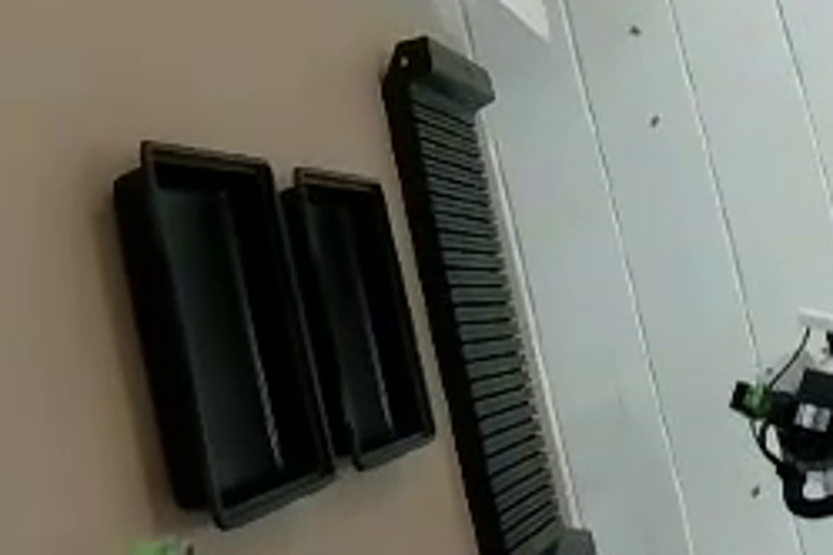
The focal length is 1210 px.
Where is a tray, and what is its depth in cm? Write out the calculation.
Position in the image: (239, 422)
Edge pixels: (183, 147), (260, 517)
Apparent size = sqrt((260 - 183)^2 + (517 - 147)^2) = 378 px
Real size: about 19.2 cm
Distance = focal length * real size / apparent size = 1210 * 19.2 / 378 = 61.5 cm
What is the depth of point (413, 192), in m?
0.98
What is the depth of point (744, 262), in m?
2.14
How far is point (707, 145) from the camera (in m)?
2.18
